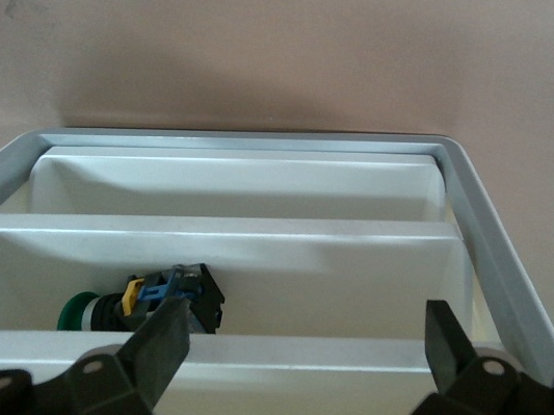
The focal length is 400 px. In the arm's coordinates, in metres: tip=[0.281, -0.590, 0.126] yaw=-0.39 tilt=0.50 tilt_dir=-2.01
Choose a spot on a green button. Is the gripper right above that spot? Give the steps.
Green button: at (142, 302)
Where the gripper would land: (307, 322)
Offset right in the image ≈ -0.088 m
Offset up in the image ≈ -0.025 m (as if seen from straight overhead; perspective puts the point's pixel above the landing spot)
Image right, in the arm's axes = (cos(yaw), sin(yaw)) = (cos(-0.39), sin(-0.39)) = (0.925, -0.380)
Image up, in the arm's axes = (-sin(yaw), cos(yaw)) = (0.380, 0.925)
Move = offset right × image right + offset up × image up = -0.088 × (0.925, -0.380) + (-0.025) × (0.380, 0.925) = (-0.091, 0.010) m
Goal = tip + move = (0.281, -0.590) + (-0.091, 0.010) = (0.190, -0.580) m
Distance to move = √((-0.091)² + 0.010²) = 0.092 m
Lined up (within 0.02 m)? 0.092 ≥ 0.02, so no
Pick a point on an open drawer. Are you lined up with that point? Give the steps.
Open drawer: at (485, 238)
Where the gripper would land: (307, 322)
Offset right in the image ≈ 0.082 m
Offset up in the image ≈ 0.009 m
Image right, in the arm's axes = (cos(yaw), sin(yaw)) = (cos(-0.39), sin(-0.39)) = (0.925, -0.380)
Image up, in the arm's axes = (-sin(yaw), cos(yaw)) = (0.380, 0.925)
Move = offset right × image right + offset up × image up = 0.082 × (0.925, -0.380) + 0.009 × (0.380, 0.925) = (0.079, -0.023) m
Goal = tip + move = (0.281, -0.590) + (0.079, -0.023) = (0.360, -0.613) m
Distance to move = √(0.079² + (-0.023)²) = 0.082 m
Lined up (within 0.02 m)? 0.082 ≥ 0.02, so no
